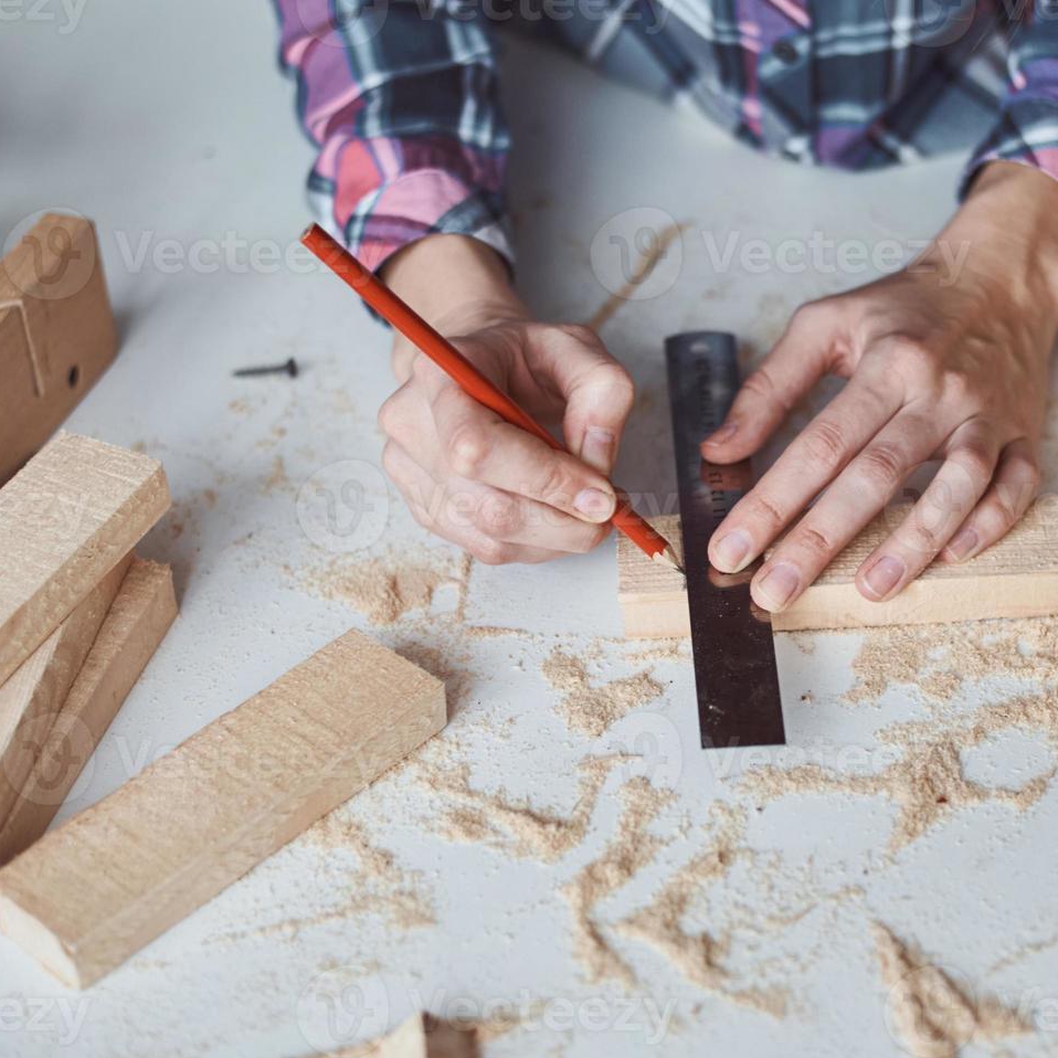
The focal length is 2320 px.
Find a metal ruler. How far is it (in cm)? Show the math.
Position in the image: (716, 591)
Endpoints: (689, 335), (741, 747)
Span in the image = √((741 − 689)² + (747 − 335)²) = 415 px
Real span ≈ 14.1 cm
Distance = focal length × real span ÷ span in the image = 2320 × 14.1 ÷ 415 = 78.8 cm
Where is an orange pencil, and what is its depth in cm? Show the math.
Position in the image: (464, 372)
Endpoints: (305, 232), (681, 567)
Span in the image = √((681 − 305)² + (567 − 232)²) = 504 px
Real span ≈ 16.5 cm
Distance = focal length × real span ÷ span in the image = 2320 × 16.5 ÷ 504 = 76.0 cm
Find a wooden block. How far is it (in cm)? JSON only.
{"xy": [928, 598], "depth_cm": 78.9}
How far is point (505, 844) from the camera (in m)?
0.727
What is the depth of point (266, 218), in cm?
99.6
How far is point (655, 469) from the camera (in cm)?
85.7
